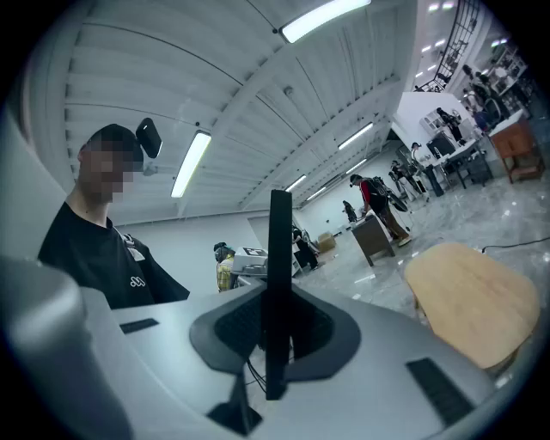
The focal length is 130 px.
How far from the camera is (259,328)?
0.085 metres

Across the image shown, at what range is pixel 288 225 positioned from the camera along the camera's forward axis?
96 mm

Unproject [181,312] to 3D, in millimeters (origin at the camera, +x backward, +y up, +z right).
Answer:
(-52, -50, -52)

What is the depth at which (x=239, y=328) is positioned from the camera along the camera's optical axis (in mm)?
67

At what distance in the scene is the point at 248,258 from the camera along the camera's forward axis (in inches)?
9.52

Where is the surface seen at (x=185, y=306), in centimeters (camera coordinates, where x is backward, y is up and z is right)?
(-5.8, -5.0, -5.3)

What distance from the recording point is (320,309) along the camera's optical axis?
63mm

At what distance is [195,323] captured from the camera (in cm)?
4.8

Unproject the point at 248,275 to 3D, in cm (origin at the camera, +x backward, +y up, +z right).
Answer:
(-22.6, -10.2, -5.2)

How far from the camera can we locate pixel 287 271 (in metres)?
0.092

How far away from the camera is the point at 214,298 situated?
2.84 inches

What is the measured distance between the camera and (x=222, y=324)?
56 millimetres
